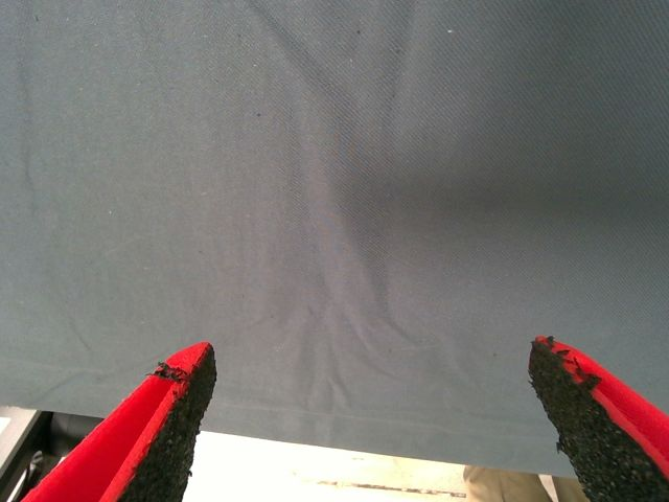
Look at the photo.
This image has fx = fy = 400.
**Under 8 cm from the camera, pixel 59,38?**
nope

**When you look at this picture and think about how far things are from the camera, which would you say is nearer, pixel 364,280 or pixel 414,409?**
pixel 364,280

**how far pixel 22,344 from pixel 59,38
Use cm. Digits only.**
21.0

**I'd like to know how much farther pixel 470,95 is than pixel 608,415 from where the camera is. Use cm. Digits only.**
7.8

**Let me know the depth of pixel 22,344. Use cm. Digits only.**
26.2

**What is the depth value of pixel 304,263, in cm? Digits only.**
20.3

